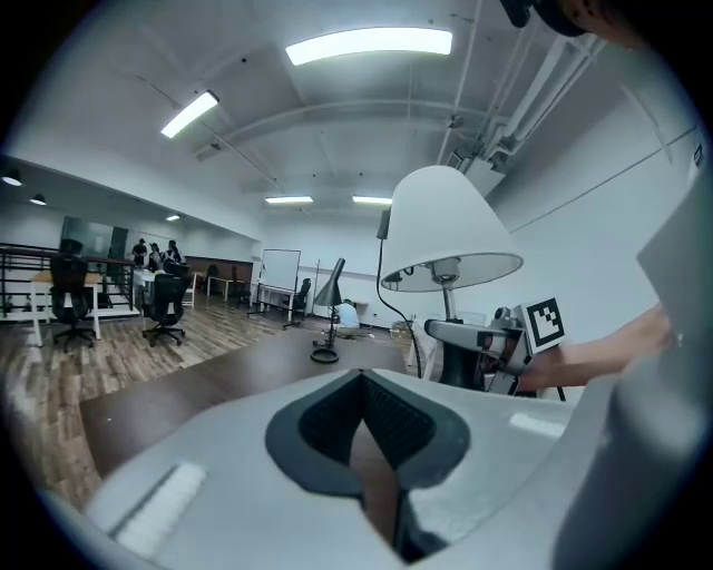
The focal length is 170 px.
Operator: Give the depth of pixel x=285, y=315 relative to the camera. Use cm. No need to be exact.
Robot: Approximately 444 cm.
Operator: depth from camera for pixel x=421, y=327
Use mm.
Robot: I'd say 1988 mm.
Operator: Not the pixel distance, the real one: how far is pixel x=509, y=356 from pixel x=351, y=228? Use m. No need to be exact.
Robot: Best guess: 4.68 m.
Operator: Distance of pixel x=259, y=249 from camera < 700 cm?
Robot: yes
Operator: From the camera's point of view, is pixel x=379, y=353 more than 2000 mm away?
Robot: no
